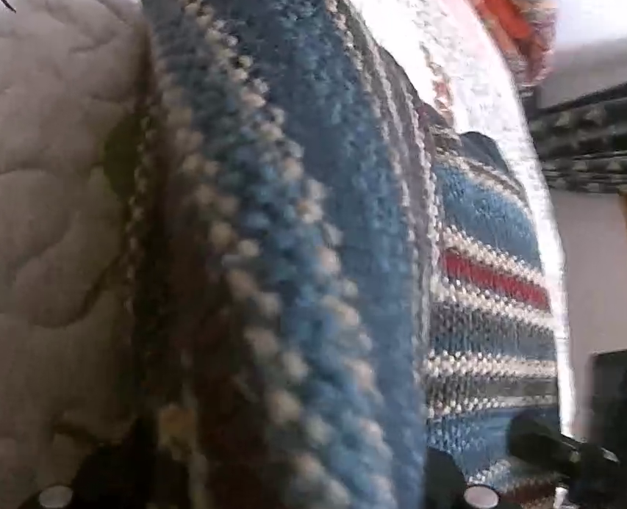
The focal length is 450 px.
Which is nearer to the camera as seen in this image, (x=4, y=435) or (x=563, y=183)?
(x=4, y=435)

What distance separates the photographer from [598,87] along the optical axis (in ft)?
7.418

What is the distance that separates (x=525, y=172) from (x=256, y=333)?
809 millimetres

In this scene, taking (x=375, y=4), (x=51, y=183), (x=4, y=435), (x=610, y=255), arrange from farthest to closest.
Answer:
(x=610, y=255) > (x=375, y=4) > (x=51, y=183) > (x=4, y=435)

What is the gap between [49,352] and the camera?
0.097 m

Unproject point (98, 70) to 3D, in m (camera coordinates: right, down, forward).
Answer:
(-0.064, -0.059, 0.121)

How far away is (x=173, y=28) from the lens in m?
0.088

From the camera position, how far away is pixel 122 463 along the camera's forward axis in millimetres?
78

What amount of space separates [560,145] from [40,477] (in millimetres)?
2818

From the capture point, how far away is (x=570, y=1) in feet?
6.232

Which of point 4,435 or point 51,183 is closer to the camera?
point 4,435

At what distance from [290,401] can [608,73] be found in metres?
3.088

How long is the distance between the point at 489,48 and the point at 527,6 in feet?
0.434

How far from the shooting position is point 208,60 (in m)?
0.082

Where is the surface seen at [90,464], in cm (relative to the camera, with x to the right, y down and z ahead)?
(-4.5, 4.2, 7.6)

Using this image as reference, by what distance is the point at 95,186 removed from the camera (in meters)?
0.115

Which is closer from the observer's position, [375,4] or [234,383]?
[234,383]

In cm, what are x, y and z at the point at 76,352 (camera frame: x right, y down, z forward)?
(-6.0, 2.4, 10.3)

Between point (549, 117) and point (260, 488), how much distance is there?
2923 millimetres

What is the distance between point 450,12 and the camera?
2.012ft

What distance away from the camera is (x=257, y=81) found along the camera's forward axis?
0.263 feet

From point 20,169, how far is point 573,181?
2703 millimetres

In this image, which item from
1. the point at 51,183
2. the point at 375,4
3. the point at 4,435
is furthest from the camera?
the point at 375,4
